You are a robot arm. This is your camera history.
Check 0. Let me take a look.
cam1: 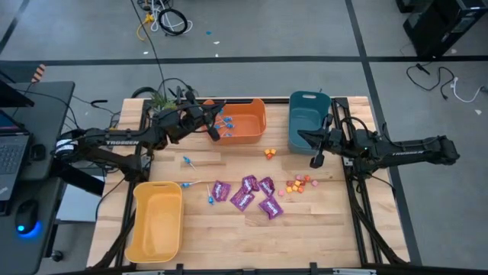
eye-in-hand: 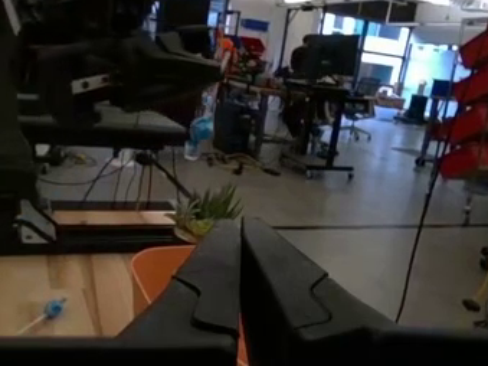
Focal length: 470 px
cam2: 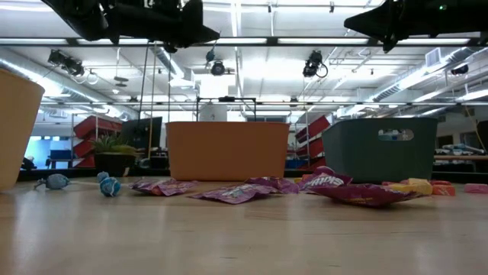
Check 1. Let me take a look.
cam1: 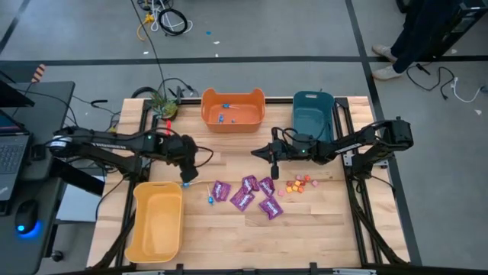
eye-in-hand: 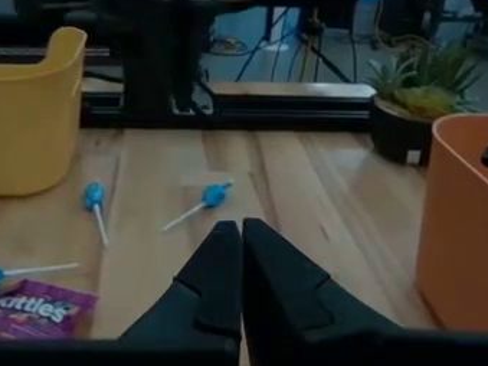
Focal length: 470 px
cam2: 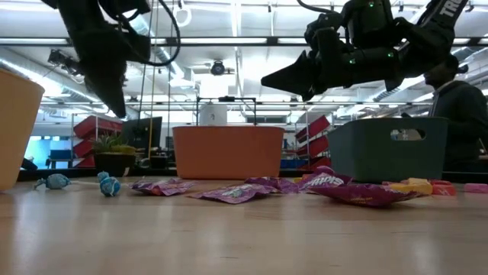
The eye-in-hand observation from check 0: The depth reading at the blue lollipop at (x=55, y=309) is 0.5 m.
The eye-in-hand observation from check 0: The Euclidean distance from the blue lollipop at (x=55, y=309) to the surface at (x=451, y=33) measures 6.1 m.
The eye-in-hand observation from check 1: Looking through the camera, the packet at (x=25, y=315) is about 0.3 m away.
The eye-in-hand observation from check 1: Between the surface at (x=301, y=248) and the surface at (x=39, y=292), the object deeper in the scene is the surface at (x=301, y=248).
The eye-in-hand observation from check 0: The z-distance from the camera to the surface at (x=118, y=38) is 0.4 m.
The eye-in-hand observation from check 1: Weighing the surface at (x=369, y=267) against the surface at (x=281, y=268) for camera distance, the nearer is the surface at (x=281, y=268).
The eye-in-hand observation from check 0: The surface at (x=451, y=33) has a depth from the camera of 5.7 m.
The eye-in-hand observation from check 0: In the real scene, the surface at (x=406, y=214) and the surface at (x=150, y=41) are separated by 3.9 m, point to point.
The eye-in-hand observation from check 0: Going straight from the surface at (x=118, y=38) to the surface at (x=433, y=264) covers 3.0 m.
